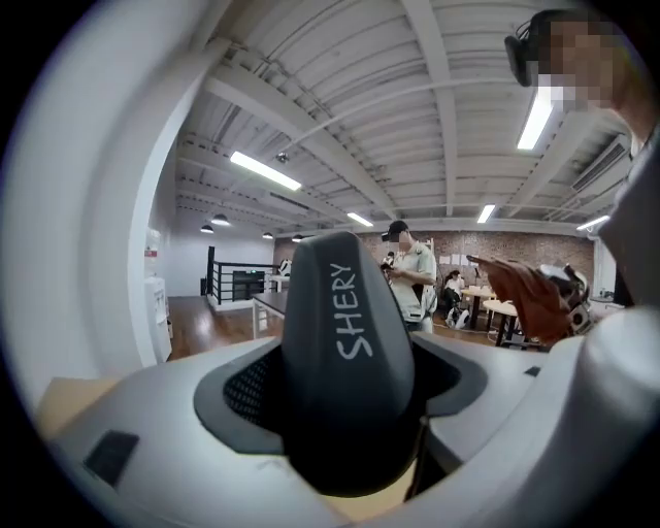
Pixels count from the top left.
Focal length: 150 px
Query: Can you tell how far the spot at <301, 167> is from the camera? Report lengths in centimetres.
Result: Roughly 246cm.
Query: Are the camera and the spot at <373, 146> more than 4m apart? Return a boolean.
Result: False
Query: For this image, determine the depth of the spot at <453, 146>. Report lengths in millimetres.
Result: Maybe 1321mm.
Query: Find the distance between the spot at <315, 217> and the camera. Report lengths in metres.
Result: It's roughly 4.46m from the lens.
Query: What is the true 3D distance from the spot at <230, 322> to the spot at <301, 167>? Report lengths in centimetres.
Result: It comes to 285cm.
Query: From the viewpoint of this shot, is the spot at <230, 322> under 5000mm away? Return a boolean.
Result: True
